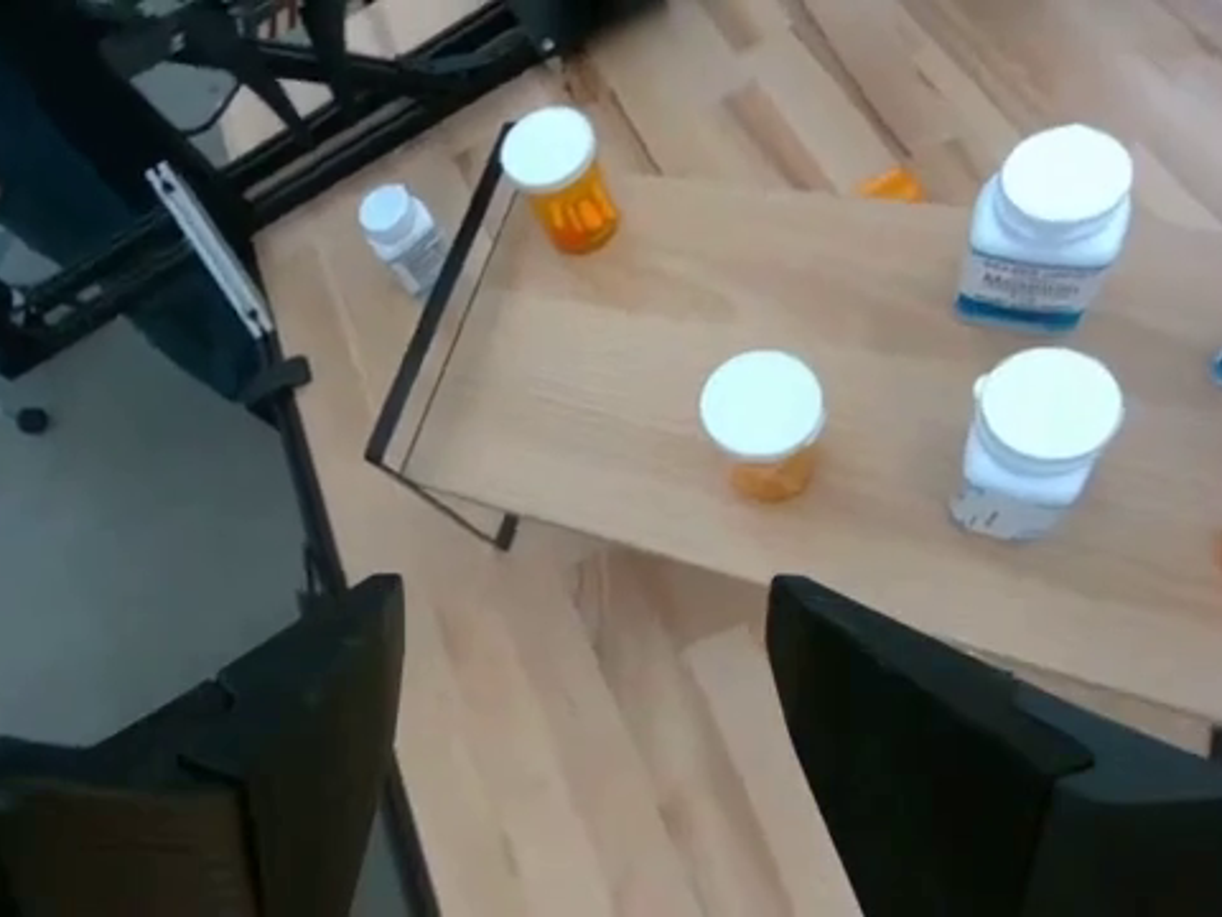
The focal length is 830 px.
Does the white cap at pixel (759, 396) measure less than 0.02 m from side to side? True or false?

False

